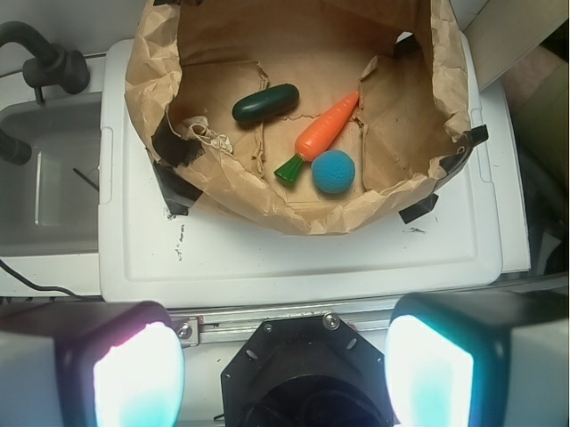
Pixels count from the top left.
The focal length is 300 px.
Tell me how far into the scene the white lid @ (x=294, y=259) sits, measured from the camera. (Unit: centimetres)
29.3 cm
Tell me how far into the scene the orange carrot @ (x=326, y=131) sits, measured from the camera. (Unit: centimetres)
28.4 cm
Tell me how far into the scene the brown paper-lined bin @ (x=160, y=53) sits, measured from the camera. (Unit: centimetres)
19.7 cm
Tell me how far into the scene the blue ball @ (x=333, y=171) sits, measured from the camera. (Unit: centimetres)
26.7 cm
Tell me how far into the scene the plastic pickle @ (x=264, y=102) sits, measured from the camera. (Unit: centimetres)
28.1 cm
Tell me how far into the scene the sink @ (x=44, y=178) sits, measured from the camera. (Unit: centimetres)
30.8 cm
